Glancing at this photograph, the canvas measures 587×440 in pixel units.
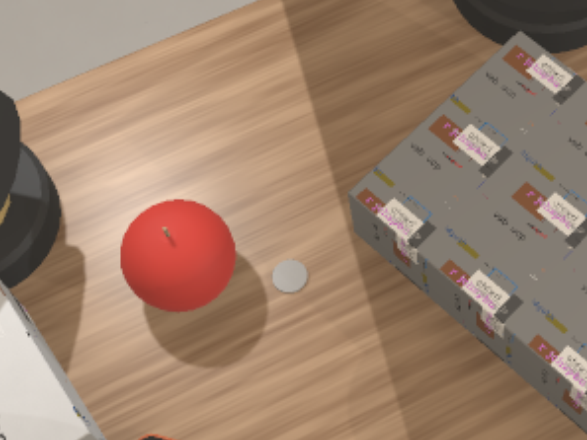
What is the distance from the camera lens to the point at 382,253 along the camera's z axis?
0.823 metres

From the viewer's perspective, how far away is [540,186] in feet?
2.519

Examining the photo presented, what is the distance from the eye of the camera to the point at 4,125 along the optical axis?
772 mm

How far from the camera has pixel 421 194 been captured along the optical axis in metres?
0.775

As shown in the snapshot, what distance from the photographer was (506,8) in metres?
0.856

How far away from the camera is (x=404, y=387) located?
2.597 feet

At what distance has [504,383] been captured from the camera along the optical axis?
78.5 centimetres

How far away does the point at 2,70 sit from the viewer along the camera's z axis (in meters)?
1.882
